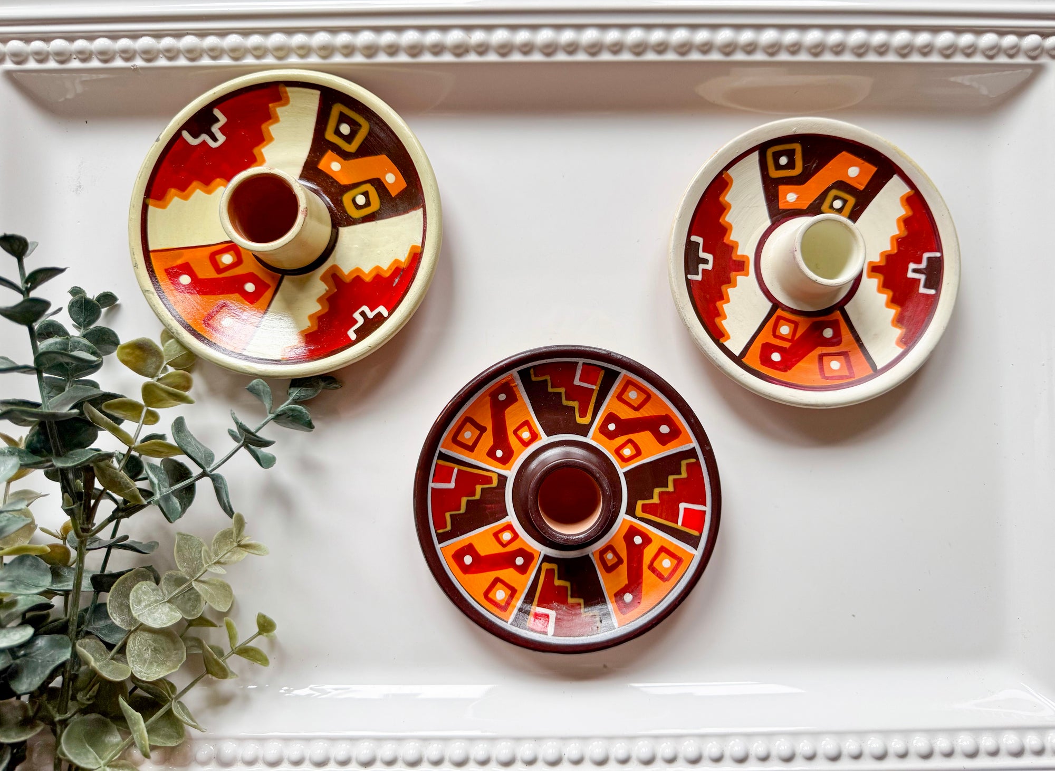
How far from the cylindrical candle socket near <275, 218> is the large cream ceramic holder near <285, 224>?
0.4 cm
Please give distance of the surface at <224, 452> from the surface at <126, 121>.
[A] 6.6 cm [B] 22.4 cm [C] 3.6 cm [D] 12.2 cm
D
What's the camera's distance to the large cream ceramic holder near <285, 224>?
[A] 53.8 cm [B] 27.4 cm
B
The cylindrical candle socket near <275, 218> — depth?
[A] 27.2 cm [B] 16.8 cm [C] 44.2 cm
A
Estimate the camera's range to the surface at <861, 88>.
[A] 27.8 cm [B] 44.1 cm
A
